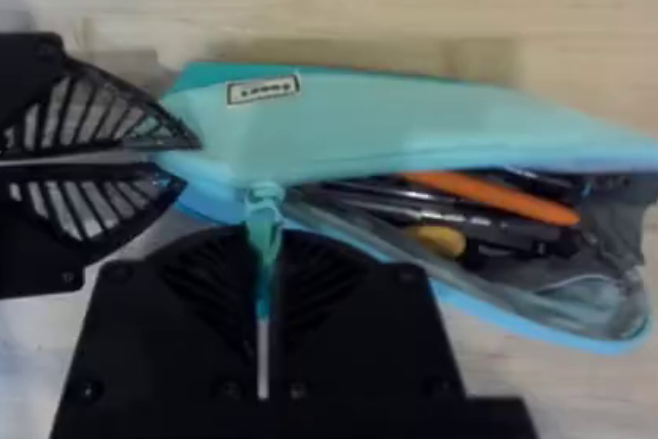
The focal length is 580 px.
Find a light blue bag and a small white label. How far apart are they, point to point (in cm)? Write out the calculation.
Light blue bag: pixel (294, 124), depth ≈ 21.7 cm
Small white label: pixel (270, 89), depth ≈ 22.7 cm
Offset across the image ≈ 1.7 cm
Depth offset = 22.7 - 21.7 = 1.0 cm
Straight-line distance = sqrt(offset across the image^2 + depth offset^2) = sqrt(1.7^2 + 1.0^2) = 2.0 cm
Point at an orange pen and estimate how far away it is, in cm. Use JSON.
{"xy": [501, 197], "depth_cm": 26.2}
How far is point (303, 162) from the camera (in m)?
0.209
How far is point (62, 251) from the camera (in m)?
0.192
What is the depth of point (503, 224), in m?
0.272
